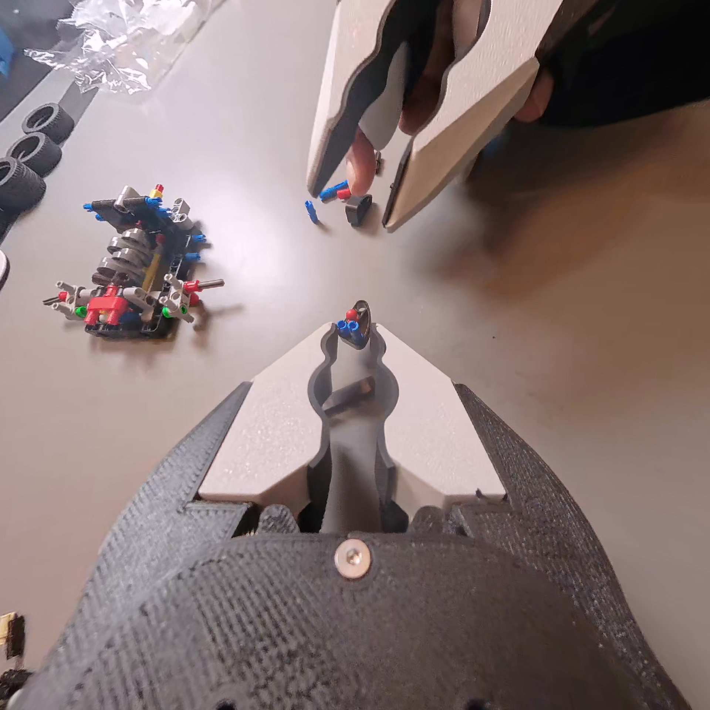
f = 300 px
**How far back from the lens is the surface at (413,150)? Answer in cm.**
It's roughly 9.9 centimeters from the lens.

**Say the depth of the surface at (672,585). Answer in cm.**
I'd estimate 11.4 centimeters.

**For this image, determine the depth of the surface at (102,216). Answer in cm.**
That's 19.5 centimeters.

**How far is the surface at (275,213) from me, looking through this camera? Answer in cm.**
21.5 centimeters from the camera.

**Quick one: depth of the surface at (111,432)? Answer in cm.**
17.8 centimeters from the camera.

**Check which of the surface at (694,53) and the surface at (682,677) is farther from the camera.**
That would be the surface at (694,53).

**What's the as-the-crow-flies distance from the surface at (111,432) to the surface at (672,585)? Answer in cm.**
They're about 27.8 centimeters apart.

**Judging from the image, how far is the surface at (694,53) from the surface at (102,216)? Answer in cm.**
The distance is about 37.1 centimeters.

